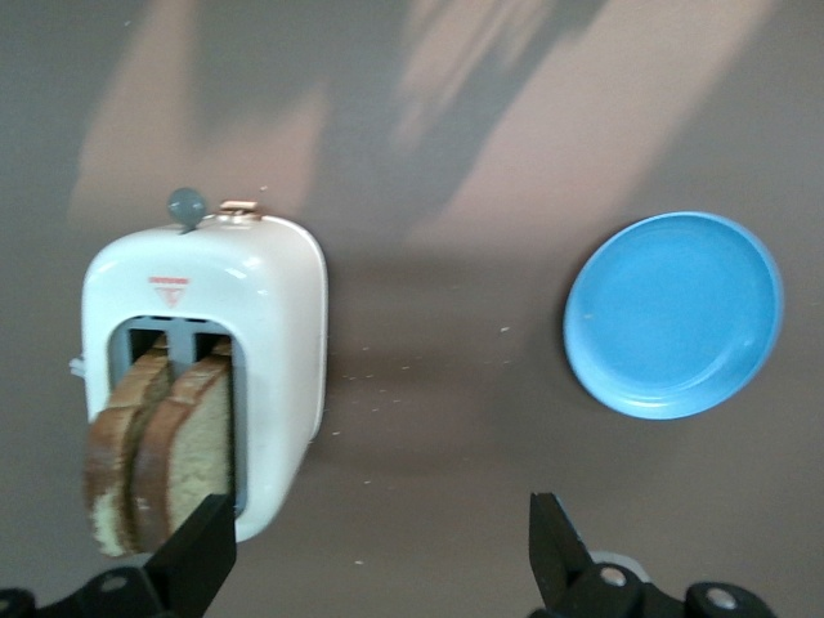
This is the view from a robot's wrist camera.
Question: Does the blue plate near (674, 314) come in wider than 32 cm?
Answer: no

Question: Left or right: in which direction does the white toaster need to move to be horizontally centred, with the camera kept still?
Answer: right

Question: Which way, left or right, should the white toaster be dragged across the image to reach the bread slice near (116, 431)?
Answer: left

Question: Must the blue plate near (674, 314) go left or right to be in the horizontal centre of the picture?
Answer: left

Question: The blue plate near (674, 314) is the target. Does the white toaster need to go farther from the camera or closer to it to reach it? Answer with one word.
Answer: farther

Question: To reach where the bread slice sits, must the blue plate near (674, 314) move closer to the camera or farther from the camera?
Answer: closer

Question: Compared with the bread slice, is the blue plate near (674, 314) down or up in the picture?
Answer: up

